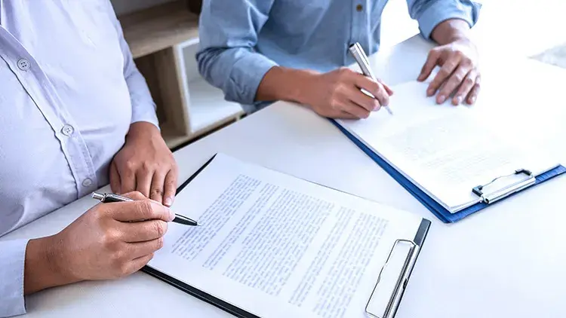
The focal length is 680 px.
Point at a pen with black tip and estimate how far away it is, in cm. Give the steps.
Location: (124, 199)
Edges: (93, 193), (198, 224)
Size in the image = sqrt((198 - 93)^2 + (224 - 193)^2) = 109 px
Physical size: about 12.4 cm
Depth = focal length * physical size / size in the image = 680 * 12.4 / 109 = 77.4 cm
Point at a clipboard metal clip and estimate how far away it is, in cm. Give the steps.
Location: (506, 188)
Edges: (478, 196), (534, 176)
Size in the image = sqrt((534 - 478)^2 + (196 - 176)^2) = 59 px
Physical size: about 7.3 cm
Depth = focal length * physical size / size in the image = 680 * 7.3 / 59 = 84.1 cm
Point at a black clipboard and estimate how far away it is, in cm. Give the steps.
Location: (249, 315)
Edges: (140, 270), (412, 270)
Size in the image = 412 - 140 = 272 px
Physical size: about 29.4 cm
Depth = focal length * physical size / size in the image = 680 * 29.4 / 272 = 73.5 cm
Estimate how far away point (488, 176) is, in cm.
85.6
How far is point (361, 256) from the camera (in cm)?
76.3
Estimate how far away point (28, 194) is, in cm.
82.6
